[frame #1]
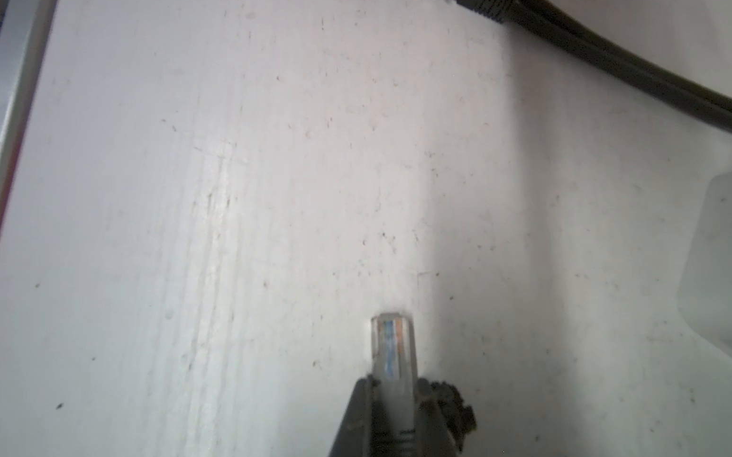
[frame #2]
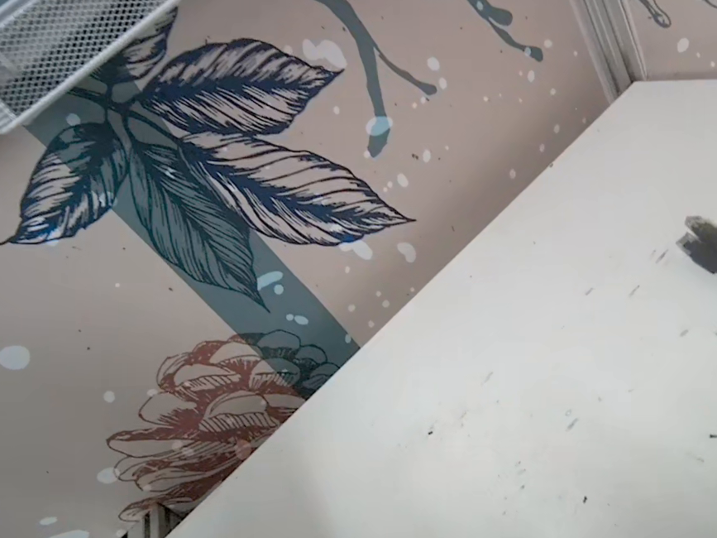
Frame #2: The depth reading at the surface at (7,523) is 60.7 cm.
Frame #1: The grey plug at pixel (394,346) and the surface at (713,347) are 12.3 cm apart.
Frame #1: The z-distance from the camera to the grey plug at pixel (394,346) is 10.0 cm.
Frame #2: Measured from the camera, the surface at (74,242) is 57.5 cm away.
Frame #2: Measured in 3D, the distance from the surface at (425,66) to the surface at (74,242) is 38.1 cm.
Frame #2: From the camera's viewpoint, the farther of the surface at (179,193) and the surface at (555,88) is the surface at (555,88).
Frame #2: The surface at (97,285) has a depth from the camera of 58.7 cm.
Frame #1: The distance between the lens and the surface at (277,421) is 9.9 cm.
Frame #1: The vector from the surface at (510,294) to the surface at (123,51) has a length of 15.7 cm.
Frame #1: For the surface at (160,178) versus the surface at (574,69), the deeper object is the surface at (574,69).
